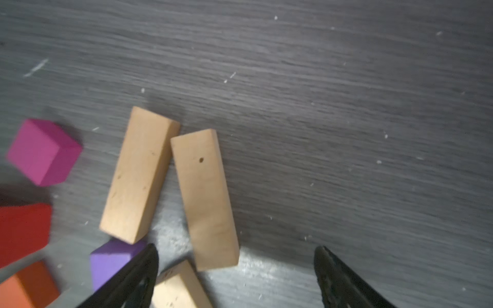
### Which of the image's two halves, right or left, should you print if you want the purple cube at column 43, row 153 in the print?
left

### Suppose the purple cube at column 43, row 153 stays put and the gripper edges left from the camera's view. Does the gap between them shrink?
yes

